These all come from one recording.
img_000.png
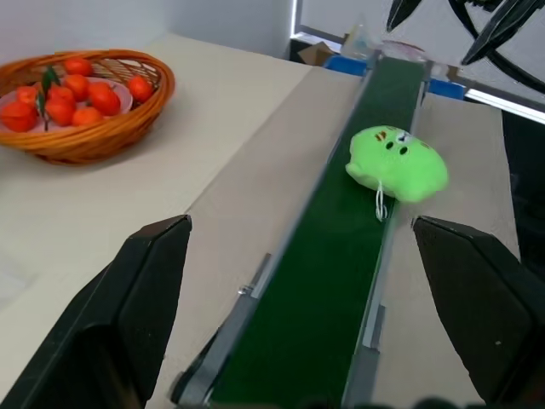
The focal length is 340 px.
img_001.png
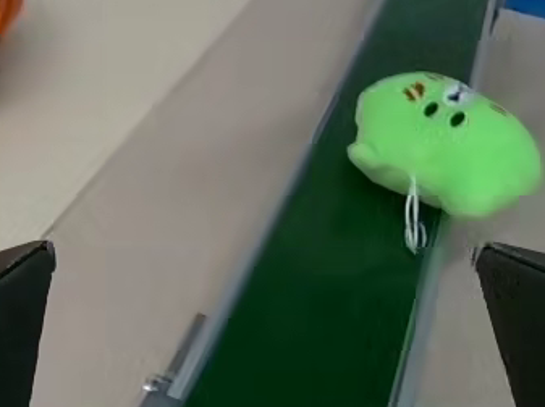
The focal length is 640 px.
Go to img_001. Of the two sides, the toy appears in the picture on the right.
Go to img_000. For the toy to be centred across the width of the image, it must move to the left.
